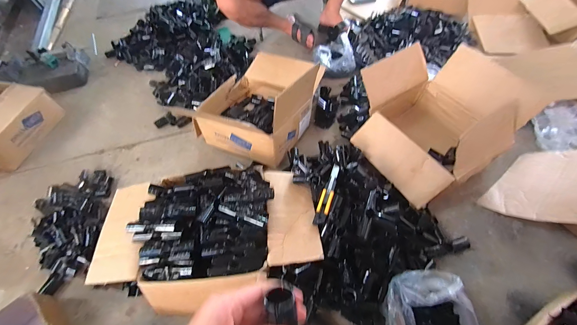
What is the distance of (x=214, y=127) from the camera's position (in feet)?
2.886

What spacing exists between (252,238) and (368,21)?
1.373m

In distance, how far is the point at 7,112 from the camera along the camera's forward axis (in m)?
0.932

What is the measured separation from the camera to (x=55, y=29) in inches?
59.30

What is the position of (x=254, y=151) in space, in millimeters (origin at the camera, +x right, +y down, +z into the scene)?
(-112, -35, 854)

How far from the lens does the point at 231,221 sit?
0.650 meters

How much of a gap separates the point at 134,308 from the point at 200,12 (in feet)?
4.850

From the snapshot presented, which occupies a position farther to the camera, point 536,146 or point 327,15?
point 327,15

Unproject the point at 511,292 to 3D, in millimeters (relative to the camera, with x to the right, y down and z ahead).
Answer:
(582, 340, 672)

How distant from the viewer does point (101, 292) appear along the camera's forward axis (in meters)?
0.717

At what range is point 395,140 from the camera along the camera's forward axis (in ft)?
2.604

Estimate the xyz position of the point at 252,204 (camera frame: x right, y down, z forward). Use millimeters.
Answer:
(-92, 109, 660)

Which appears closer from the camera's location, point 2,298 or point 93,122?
point 2,298

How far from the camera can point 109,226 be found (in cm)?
70.2

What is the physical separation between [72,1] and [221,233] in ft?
6.834

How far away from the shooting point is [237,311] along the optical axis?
0.243 m

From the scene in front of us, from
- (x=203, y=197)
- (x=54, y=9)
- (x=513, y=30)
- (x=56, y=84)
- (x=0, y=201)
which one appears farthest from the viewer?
(x=54, y=9)

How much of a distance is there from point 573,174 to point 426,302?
0.635 meters

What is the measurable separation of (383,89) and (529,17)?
1173 millimetres

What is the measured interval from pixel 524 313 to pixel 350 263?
45.1cm

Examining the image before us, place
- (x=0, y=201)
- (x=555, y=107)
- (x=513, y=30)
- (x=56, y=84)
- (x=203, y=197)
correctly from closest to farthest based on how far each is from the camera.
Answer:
(x=203, y=197) < (x=0, y=201) < (x=555, y=107) < (x=56, y=84) < (x=513, y=30)

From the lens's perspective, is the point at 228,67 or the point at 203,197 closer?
the point at 203,197

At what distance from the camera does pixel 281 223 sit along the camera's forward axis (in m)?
0.680
